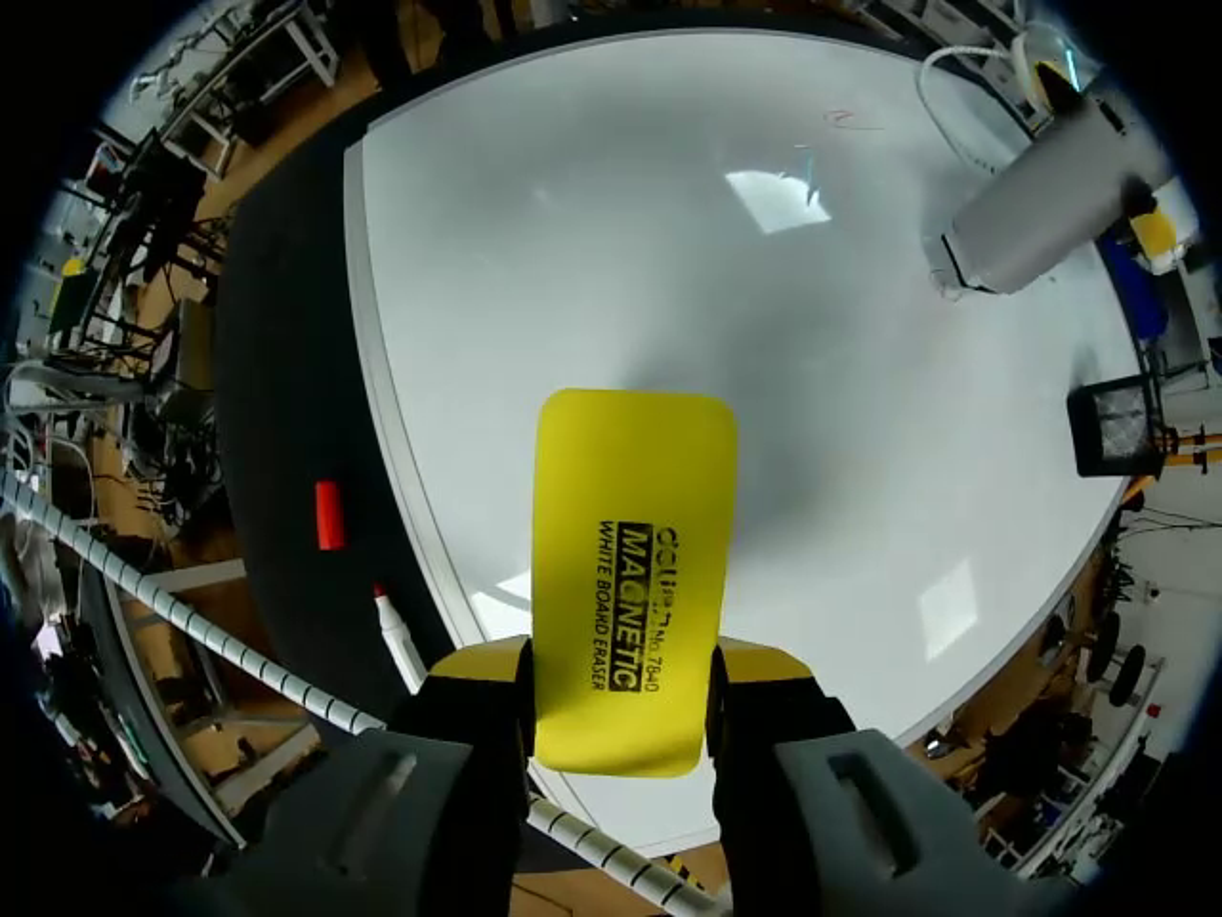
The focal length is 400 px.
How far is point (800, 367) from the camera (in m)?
0.179
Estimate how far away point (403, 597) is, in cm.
18.2
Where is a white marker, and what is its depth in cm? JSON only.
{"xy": [409, 663], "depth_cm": 17.3}
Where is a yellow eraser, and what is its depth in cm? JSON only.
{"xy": [634, 467], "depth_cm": 8.8}
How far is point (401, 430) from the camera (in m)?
0.181
